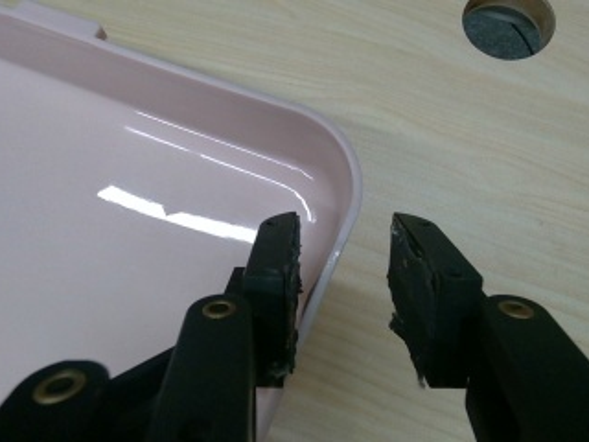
<question>How far off is the surface at (x=540, y=83) from whoever took this picture?
A: 38.0 centimetres
B: 69.5 centimetres
C: 127.3 centimetres
D: 20.7 centimetres</question>
<answer>D</answer>
<question>For this image, determine the depth of the pink lid seen at (x=89, y=185).
A: 44.9 centimetres
B: 13.8 centimetres
C: 20.4 centimetres
D: 30.3 centimetres</question>
<answer>C</answer>
<question>How far does the surface at (x=197, y=162) sit from the pink lid seen at (x=89, y=185)?
A: 2.1 centimetres
B: 3.5 centimetres
C: 5.6 centimetres</question>
<answer>C</answer>
<question>Which one is closer up, the surface at (x=374, y=348) or the surface at (x=391, y=70)?
A: the surface at (x=374, y=348)
B: the surface at (x=391, y=70)</question>
<answer>A</answer>
<question>What's the length of the vector from the surface at (x=374, y=348) to the surface at (x=345, y=367)?</question>
<answer>1.7 centimetres</answer>
<question>How far from the camera would you say the surface at (x=323, y=407) is?
A: 86.7 centimetres
B: 18.8 centimetres
C: 40.4 centimetres</question>
<answer>B</answer>
<question>Which is nearer in depth, the surface at (x=418, y=269) or the surface at (x=345, y=367)?
A: the surface at (x=345, y=367)
B: the surface at (x=418, y=269)</question>
<answer>B</answer>
